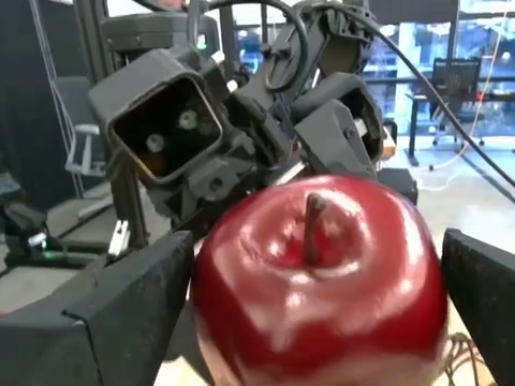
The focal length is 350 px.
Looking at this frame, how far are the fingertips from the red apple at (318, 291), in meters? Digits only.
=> 0.029
